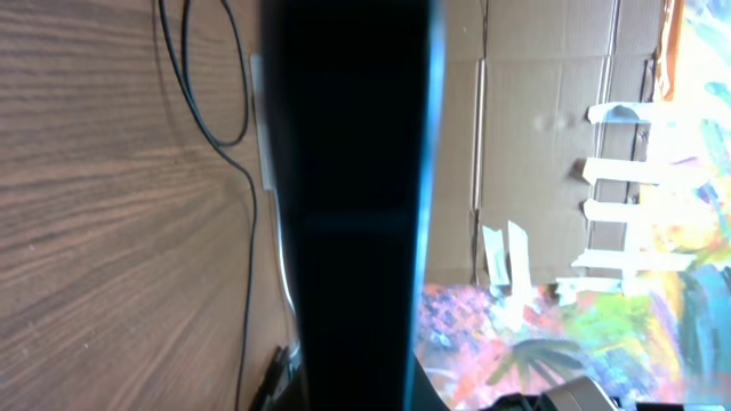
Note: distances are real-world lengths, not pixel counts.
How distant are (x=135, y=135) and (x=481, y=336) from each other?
1.038 meters

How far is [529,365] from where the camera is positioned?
1.098 m

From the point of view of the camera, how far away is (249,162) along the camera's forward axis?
52.9 centimetres

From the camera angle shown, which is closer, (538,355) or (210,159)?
(210,159)

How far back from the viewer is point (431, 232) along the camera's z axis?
1016 mm

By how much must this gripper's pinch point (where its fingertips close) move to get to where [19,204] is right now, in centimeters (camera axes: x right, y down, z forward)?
(-18.3, -3.4, 10.0)

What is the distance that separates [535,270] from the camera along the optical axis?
102.9 cm

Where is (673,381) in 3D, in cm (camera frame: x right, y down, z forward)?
(91.5, 52.4, 109.5)

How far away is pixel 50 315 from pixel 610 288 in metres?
1.210

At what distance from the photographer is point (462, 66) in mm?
922

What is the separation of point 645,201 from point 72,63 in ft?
3.924

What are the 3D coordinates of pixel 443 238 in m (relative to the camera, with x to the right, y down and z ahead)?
(0.212, 0.087, 1.017)

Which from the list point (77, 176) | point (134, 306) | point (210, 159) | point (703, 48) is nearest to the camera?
point (77, 176)

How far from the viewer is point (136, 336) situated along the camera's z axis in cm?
28.5

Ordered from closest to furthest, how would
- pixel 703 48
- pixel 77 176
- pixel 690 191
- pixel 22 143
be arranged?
pixel 22 143, pixel 77 176, pixel 703 48, pixel 690 191

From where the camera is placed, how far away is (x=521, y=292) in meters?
1.045

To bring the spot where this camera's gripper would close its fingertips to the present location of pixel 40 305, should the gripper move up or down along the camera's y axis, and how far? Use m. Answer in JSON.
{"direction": "down", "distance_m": 0.022}

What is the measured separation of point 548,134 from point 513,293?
0.447 m

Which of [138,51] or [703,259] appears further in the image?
[703,259]

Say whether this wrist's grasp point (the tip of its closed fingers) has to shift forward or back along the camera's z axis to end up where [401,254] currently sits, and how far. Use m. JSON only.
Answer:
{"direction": "back", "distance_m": 0.043}

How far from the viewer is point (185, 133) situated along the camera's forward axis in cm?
36.0

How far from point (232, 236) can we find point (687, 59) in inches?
44.46

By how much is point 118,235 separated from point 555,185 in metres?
0.988

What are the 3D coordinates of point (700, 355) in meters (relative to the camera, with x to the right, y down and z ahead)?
(0.974, 0.435, 1.071)

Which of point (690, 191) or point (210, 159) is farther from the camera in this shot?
point (690, 191)

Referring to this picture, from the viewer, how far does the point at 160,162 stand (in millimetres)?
319

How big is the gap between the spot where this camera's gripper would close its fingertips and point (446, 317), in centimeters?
104.1
